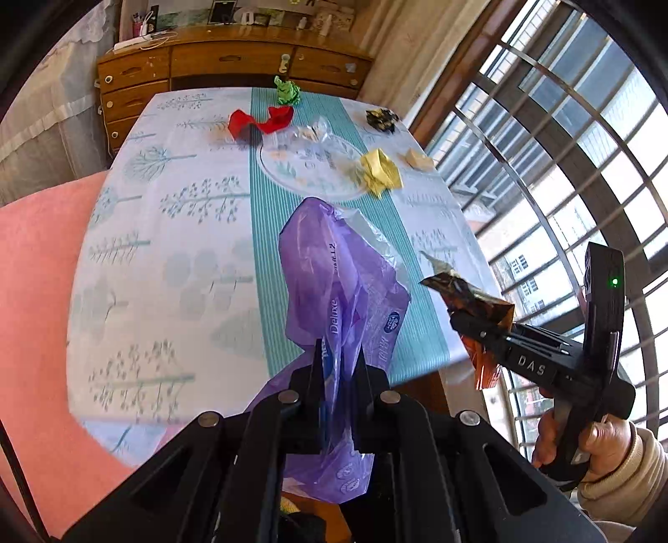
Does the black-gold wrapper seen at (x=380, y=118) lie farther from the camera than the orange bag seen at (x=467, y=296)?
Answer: Yes
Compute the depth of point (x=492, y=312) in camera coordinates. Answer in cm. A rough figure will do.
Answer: 18
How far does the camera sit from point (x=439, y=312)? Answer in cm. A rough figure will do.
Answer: 34
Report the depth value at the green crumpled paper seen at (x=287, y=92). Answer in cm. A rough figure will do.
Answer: 43
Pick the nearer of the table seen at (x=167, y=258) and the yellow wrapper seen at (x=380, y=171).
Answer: table
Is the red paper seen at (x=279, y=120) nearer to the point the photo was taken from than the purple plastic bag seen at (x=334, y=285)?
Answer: No
